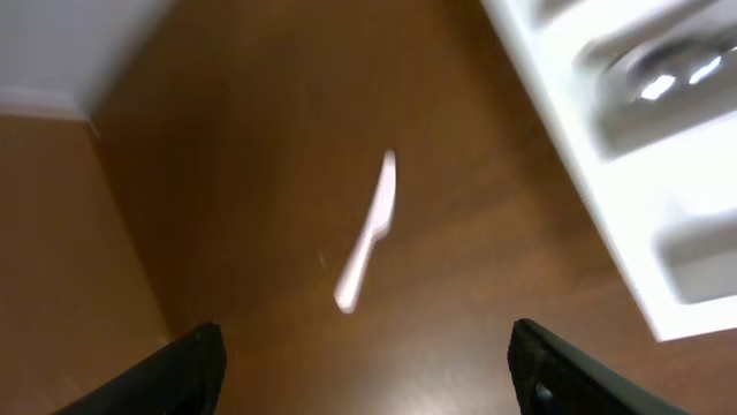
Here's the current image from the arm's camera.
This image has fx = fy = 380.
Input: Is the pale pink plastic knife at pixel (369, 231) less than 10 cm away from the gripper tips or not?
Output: no
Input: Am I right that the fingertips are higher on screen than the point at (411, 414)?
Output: yes
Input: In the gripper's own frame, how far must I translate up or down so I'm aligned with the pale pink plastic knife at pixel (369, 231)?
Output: down by 11.6 cm
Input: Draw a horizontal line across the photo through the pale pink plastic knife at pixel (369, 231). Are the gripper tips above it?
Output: no
